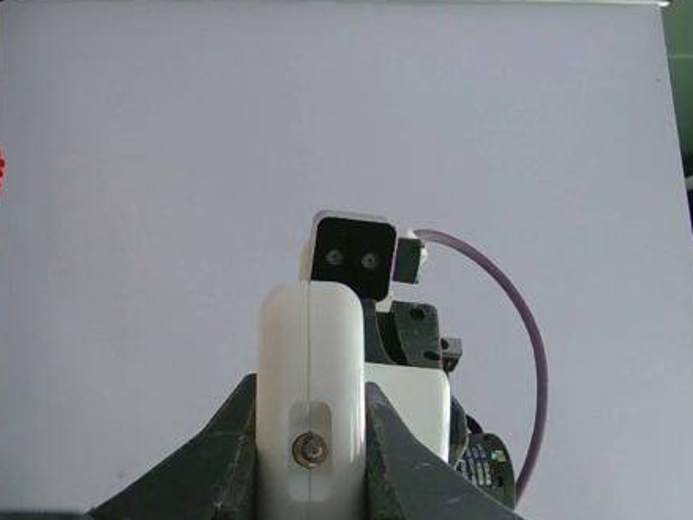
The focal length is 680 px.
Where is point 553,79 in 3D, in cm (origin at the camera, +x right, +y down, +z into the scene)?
(29.2, -25.4, 100.3)

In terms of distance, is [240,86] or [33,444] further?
[240,86]

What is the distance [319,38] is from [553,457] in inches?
25.53

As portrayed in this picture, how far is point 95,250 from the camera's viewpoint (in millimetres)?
858

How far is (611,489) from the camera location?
903 mm

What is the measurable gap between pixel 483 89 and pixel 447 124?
7.6 centimetres

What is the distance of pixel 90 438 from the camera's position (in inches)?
31.92

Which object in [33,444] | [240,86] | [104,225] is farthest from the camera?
[240,86]

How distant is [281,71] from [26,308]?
459 mm

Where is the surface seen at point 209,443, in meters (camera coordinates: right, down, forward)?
(-0.021, 0.028, 0.103)

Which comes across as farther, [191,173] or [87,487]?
[191,173]

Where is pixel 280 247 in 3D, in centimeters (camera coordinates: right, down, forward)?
(-8.8, -1.6, 89.5)

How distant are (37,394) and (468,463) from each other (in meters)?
0.640

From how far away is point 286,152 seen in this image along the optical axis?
0.923 metres

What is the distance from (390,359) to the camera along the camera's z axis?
0.935 ft

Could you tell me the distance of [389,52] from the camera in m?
0.975

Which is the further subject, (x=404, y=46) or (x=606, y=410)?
(x=404, y=46)

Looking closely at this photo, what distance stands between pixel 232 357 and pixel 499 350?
35.4cm

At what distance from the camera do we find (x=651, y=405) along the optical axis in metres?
0.932

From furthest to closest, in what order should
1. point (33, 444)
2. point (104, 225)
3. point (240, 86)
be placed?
point (240, 86)
point (104, 225)
point (33, 444)

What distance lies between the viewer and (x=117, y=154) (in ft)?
2.918

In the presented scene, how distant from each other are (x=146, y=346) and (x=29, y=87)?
1.241 feet

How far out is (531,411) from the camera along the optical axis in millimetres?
907
